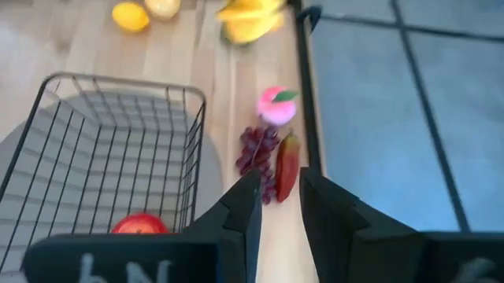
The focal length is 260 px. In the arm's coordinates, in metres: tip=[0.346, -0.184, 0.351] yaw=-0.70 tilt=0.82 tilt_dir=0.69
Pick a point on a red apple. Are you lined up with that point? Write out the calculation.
Red apple: pixel (142, 223)
Going straight down, the gripper lands at: (215, 241)
Gap right in the image ~ -0.106 m
Gap up in the image ~ 0.016 m
Image right, in the arm's axes = (cos(yaw), sin(yaw)) = (cos(-0.70), sin(-0.70)) = (0.765, -0.644)
Image up, in the arm's axes = (-sin(yaw), cos(yaw)) = (0.644, 0.765)
Move = gap right * image right + gap up * image up = -0.106 * (0.765, -0.644) + 0.016 * (0.644, 0.765) = (-0.071, 0.081) m
Target = tip + move = (0.346, -0.184) + (-0.071, 0.081) = (0.275, -0.103) m
Distance to move = sqrt((-0.071)**2 + 0.081**2) = 0.108 m
Lined up (within 0.02 m)? 0.108 >= 0.02, so no
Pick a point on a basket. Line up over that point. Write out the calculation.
Basket: pixel (104, 166)
Going straight down, the gripper lands at: (215, 241)
Gap right in the image ~ -0.199 m
Gap up in the image ~ 0.116 m
Image right, in the arm's axes = (cos(yaw), sin(yaw)) = (cos(-0.70), sin(-0.70)) = (0.765, -0.644)
Image up, in the arm's axes = (-sin(yaw), cos(yaw)) = (0.644, 0.765)
Move = gap right * image right + gap up * image up = -0.199 * (0.765, -0.644) + 0.116 * (0.644, 0.765) = (-0.078, 0.217) m
Target = tip + move = (0.346, -0.184) + (-0.078, 0.217) = (0.268, 0.033) m
Distance to move = sqrt((-0.078)**2 + 0.217**2) = 0.231 m
Lined up to begin with (within 0.02 m)? 0.231 >= 0.02, so no
